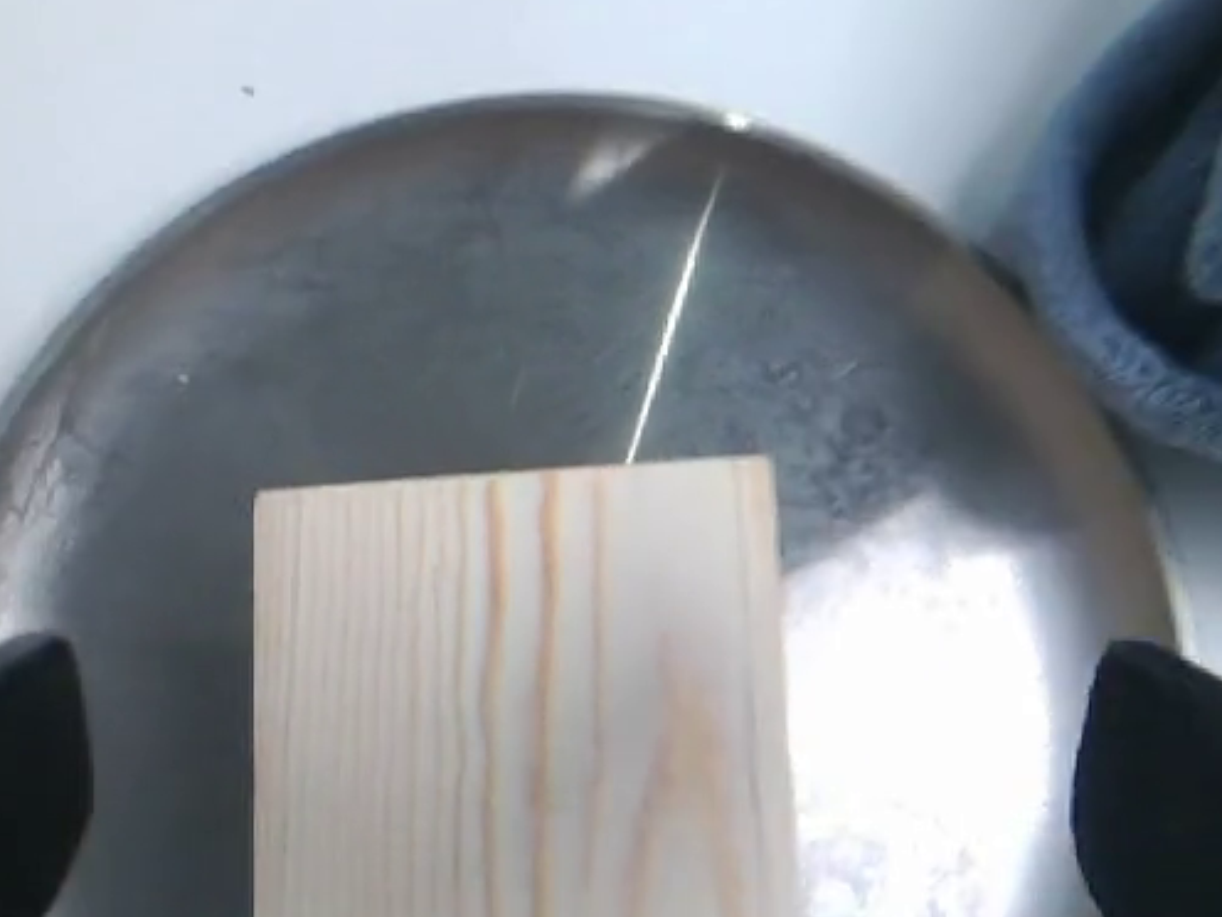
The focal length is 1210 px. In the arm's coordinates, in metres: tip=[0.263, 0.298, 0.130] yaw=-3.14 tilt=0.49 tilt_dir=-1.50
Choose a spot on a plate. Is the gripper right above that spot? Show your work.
Plate: pixel (397, 279)
Spot straight below the gripper: (583, 694)
Error right in the image ≈ -0.043 m
Error up in the image ≈ 0.090 m
Image right, in the arm's axes = (cos(yaw), sin(yaw)) = (cos(-3.14), sin(-3.14)) = (-1.000, -0.002)
Image up, in the arm's axes = (-sin(yaw), cos(yaw)) = (0.002, -1.000)
Move = error right * image right + error up * image up = -0.043 * (-1.000, -0.002) + 0.090 * (0.002, -1.000) = (0.043, -0.090) m
New position = tip + move = (0.263, 0.298) + (0.043, -0.090) = (0.306, 0.208) m
Distance to move = sqrt(0.043^2 + (-0.090)^2) = 0.100 m
Lined up (within 0.02 m)? 0.100 >= 0.02, so no
